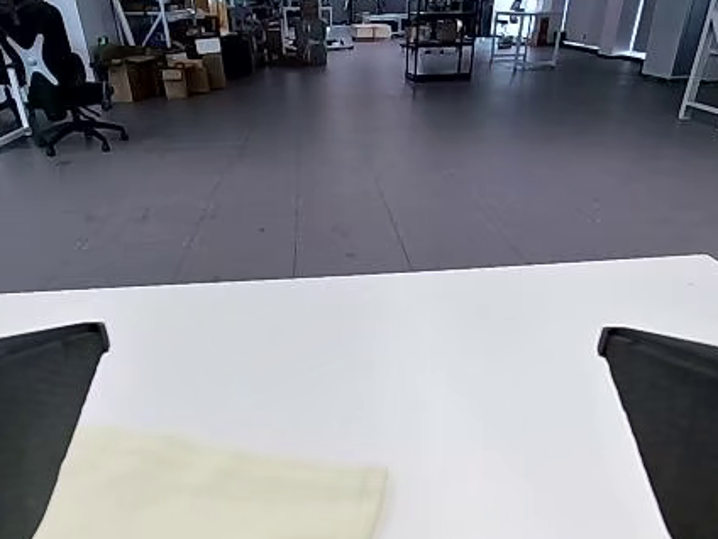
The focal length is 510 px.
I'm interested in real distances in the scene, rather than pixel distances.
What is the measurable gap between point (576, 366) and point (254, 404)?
0.825 ft

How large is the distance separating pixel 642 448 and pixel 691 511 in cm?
1.4

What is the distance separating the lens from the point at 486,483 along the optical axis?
30.5cm

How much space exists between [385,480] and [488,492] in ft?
0.203

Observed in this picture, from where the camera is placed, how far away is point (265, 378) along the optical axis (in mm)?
394

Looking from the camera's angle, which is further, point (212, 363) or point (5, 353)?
point (212, 363)

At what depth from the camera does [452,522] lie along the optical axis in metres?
0.281

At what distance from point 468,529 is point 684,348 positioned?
243mm

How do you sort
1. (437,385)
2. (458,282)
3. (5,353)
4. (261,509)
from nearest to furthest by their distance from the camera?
(5,353)
(261,509)
(437,385)
(458,282)

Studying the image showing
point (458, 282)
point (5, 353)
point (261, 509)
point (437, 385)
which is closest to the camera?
point (5, 353)

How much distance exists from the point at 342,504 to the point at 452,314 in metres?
0.228

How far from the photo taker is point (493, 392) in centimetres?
37.8

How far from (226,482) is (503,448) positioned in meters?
0.179

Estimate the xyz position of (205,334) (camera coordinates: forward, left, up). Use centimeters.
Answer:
(44.9, 13.5, -5.8)

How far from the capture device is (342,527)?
277mm

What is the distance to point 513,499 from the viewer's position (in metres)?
0.295

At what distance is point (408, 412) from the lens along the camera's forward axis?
360mm

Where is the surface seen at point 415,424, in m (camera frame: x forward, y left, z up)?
(0.350, -0.039, -0.108)

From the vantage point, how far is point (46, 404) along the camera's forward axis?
77 millimetres

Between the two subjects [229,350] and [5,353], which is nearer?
[5,353]

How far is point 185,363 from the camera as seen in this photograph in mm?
414

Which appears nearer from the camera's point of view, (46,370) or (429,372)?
(46,370)

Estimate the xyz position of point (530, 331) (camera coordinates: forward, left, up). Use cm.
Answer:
(44.8, -15.1, -5.5)
